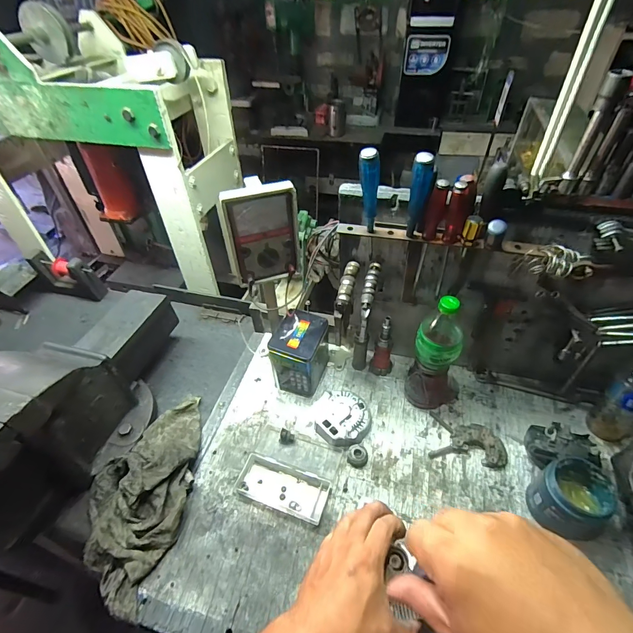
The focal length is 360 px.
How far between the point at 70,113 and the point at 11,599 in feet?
5.066

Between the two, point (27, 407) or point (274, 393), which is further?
point (274, 393)

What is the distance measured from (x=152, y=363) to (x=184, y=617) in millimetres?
530

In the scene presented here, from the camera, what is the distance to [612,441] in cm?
69.7

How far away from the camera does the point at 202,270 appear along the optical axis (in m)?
1.134

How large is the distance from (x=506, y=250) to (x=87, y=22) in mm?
1266

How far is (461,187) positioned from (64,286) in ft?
3.760

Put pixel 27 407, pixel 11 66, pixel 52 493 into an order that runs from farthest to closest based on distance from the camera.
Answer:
pixel 11 66 > pixel 52 493 > pixel 27 407

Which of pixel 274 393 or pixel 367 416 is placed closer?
pixel 367 416

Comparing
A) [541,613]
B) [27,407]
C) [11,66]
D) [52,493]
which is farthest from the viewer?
[11,66]

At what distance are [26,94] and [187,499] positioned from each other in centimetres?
100.7

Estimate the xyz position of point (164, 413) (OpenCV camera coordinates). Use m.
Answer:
(-0.327, 0.209, 0.772)

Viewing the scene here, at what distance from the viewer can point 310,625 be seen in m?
0.352

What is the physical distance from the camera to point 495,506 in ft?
2.030

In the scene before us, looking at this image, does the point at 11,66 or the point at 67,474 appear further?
the point at 11,66

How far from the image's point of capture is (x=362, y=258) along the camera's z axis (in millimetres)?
675

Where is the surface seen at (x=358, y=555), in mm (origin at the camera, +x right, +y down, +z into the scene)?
(47, 263, 393)

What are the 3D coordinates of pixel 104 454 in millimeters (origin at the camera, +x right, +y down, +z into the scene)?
(-413, 269, 696)

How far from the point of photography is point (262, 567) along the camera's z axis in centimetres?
56.3

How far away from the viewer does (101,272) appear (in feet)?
5.634

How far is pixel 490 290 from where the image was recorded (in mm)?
652

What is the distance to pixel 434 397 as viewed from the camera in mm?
741

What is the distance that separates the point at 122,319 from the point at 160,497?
0.420 metres
